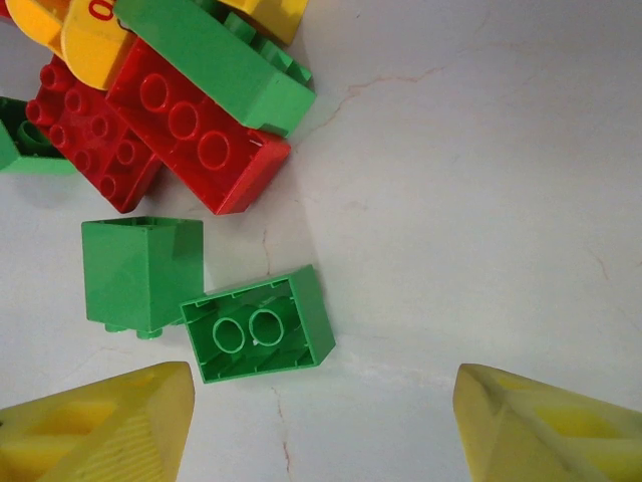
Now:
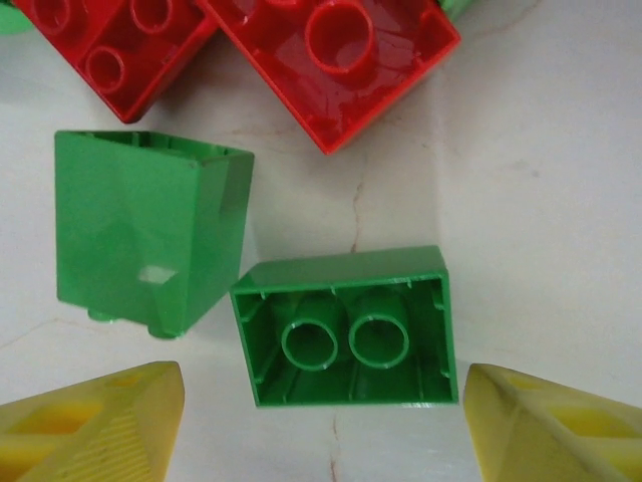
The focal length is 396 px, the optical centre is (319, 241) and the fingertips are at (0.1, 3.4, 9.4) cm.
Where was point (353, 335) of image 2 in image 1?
[251, 325]
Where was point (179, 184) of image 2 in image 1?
[140, 243]
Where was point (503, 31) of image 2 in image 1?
[325, 126]
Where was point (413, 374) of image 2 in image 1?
[293, 348]
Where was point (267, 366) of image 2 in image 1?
[214, 354]
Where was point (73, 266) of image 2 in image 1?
[95, 298]
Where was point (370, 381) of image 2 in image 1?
[269, 357]
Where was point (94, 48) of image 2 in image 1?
[102, 176]
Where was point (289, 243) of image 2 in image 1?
[231, 274]
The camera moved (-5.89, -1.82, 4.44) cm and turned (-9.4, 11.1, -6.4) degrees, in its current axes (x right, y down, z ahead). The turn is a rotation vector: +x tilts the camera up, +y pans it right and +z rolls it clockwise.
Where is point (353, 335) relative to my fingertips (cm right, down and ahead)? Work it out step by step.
Match in image 1: (251, 325)
Lens distortion: small
With the camera's turn undone = (251, 325) rotated by (9.4, -11.1, 6.4) degrees = (165, 249)
Shift in x = 165 − 353 = -188 px
Pixels from centre = 165 − 319 = -154 px
Depth = (focal length × move right − pixels from centre × move ahead) ÷ shift = (396 × (-5.89) − (-154) × 4.44) ÷ (-188) = (-2332.44 − (-683.76)) ÷ (-188) = -1648.68 ÷ (-188) = 8.8 cm
Right of the camera = (x − centre x) × depth ÷ focal length = (353 − 319) × 8.8 ÷ 396 = 0.8 cm
Down from the camera = (y − centre y) × depth ÷ focal length = (335 − 241) × 8.8 ÷ 396 = 2.1 cm
Offset = (right, down, depth) − fingertips = (0.8, 2.1, 8.8) − (0.1, 3.4, 9.4) = (0.7, -1.3, -0.6) cm
Would closing now pinch that exact spot? maybe
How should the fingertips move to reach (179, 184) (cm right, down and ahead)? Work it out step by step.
Match in image 1: (140, 243)
Lens distortion: small
With the camera's turn undone = (140, 243) rotated by (9.4, -11.1, 6.4) degrees = (38, 146)
Shift in x = 38 − 179 = -141 px
Pixels from centre = 38 − 319 = -281 px
Depth = (focal length × move right − pixels from centre × move ahead) ÷ shift = (396 × (-5.89) − (-281) × 4.44) ÷ (-141) = (-2332.44 − (-1247.64)) ÷ (-141) = -1084.8 ÷ (-141) = 7.7 cm
Right of the camera = (x − centre x) × depth ÷ focal length = (179 − 319) × 7.7 ÷ 396 = -2.7 cm
Down from the camera = (y − centre y) × depth ÷ focal length = (184 − 241) × 7.7 ÷ 396 = -1.1 cm
Offset = (right, down, depth) − fingertips = (-2.7, -1.1, 7.7) − (0.1, 3.4, 9.4) = (-2.8, -4.5, -1.7) cm
Would closing now pinch that exact spot? no
